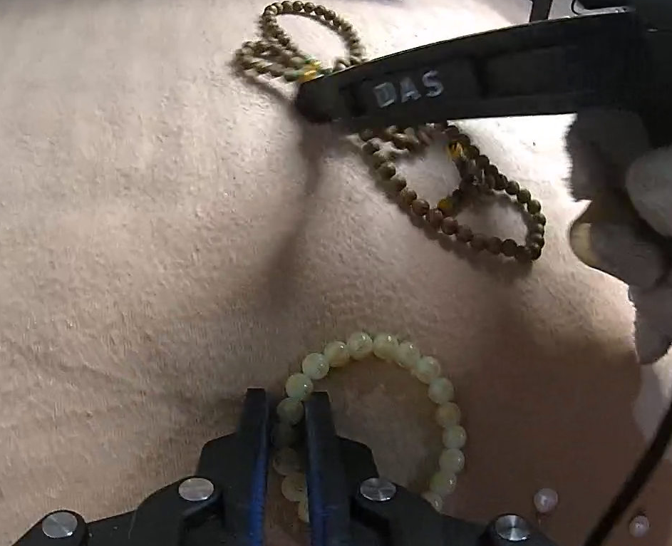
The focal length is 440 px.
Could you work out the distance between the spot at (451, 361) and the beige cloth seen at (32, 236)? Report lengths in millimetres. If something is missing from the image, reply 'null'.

about 144 millimetres

